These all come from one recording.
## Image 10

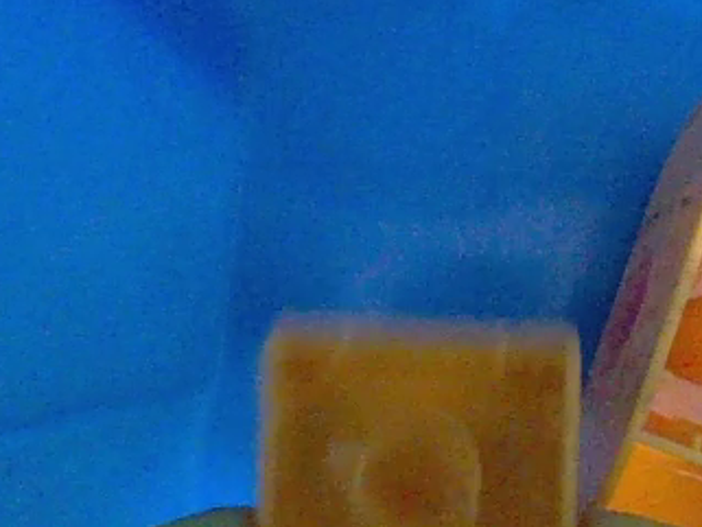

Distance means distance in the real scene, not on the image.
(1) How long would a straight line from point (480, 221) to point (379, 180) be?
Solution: ~18 millimeters
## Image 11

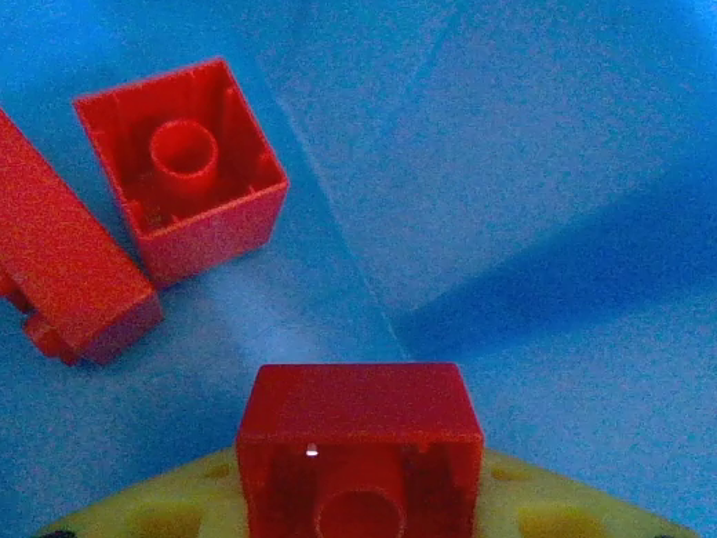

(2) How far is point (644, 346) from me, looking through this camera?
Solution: ~83 millimeters
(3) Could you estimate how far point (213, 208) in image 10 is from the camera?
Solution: ~132 millimeters
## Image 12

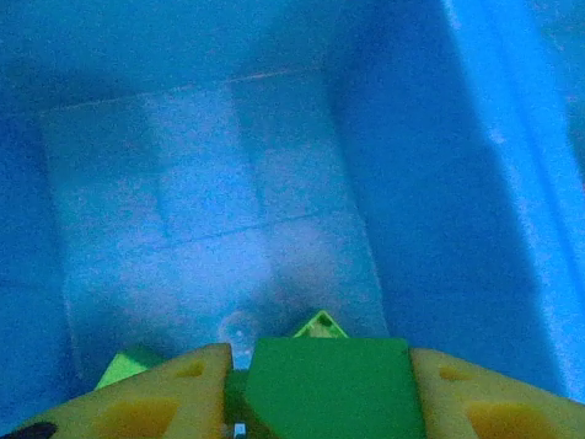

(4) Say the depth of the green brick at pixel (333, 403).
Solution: ~74 millimeters
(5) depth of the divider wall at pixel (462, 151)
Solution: ~127 millimeters
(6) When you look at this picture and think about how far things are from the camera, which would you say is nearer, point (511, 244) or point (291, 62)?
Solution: Point (511, 244)
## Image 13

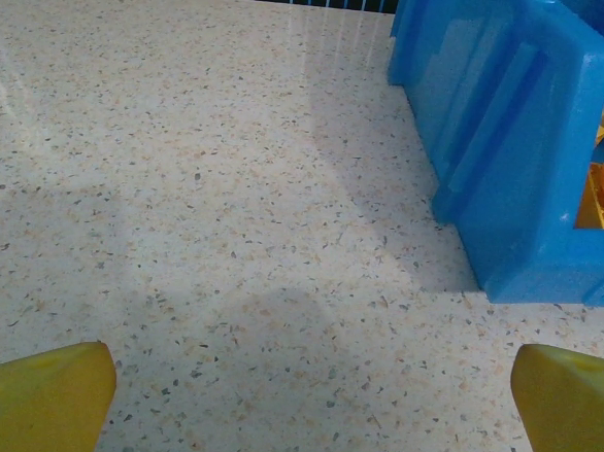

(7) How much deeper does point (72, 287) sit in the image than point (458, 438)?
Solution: ~24 millimeters
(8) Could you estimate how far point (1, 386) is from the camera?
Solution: ~71 millimeters
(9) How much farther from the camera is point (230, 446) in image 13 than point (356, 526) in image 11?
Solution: 70 millimeters
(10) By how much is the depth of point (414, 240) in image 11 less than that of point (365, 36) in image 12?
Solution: 39 millimeters
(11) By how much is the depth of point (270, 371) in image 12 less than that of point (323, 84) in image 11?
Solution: 58 millimeters
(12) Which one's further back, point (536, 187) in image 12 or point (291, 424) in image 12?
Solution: Point (536, 187) in image 12
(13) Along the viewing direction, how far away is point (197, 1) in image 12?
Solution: ~154 millimeters
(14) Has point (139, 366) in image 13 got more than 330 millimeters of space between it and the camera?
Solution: No
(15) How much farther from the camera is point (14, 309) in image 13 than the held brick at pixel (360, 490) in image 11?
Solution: 97 millimeters
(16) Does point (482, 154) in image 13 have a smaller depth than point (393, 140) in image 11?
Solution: No
